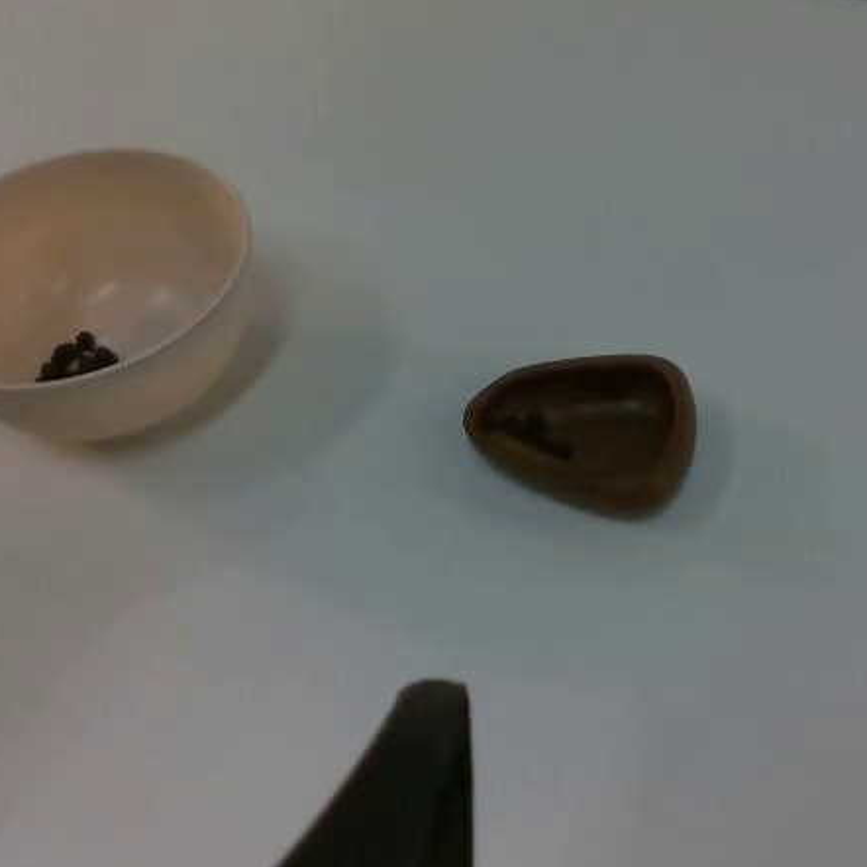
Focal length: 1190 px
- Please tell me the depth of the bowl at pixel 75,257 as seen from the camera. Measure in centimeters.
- about 56 centimeters
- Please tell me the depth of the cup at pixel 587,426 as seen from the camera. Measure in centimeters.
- about 50 centimeters
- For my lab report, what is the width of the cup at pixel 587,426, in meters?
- about 0.06 meters
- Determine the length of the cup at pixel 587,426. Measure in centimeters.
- about 9 centimeters
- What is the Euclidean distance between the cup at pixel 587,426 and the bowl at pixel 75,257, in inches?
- about 10 inches
